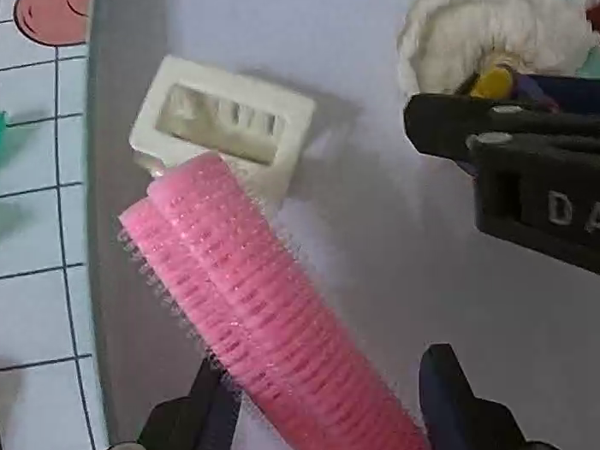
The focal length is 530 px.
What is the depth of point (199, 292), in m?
0.10
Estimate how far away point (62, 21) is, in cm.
19.1
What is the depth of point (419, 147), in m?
0.16
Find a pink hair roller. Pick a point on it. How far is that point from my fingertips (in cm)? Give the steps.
Where the fingertips would meet: at (324, 362), depth ≈ 13.1 cm
Pink hair roller: at (277, 322), depth ≈ 10.0 cm
Forward = object depth - fingertip depth = 10.0 - 13.1 = -3.1 cm
Right of the fingertips ≈ -0.9 cm
Down from the fingertips ≈ -1.6 cm
Straight-line distance = √(forward² + right² + down²) = √((-3.1)² + (-0.9)² + (-1.6)²) = 3.6 cm
